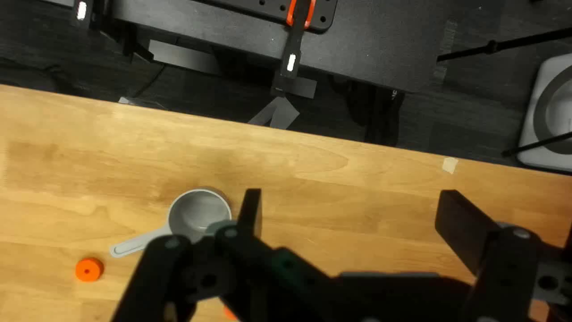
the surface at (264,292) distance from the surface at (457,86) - 1400 millimeters.
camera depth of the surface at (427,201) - 546 millimeters.
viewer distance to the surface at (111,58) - 1129 millimeters.
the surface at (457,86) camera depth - 1277 millimeters.
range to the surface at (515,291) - 81 millimeters.
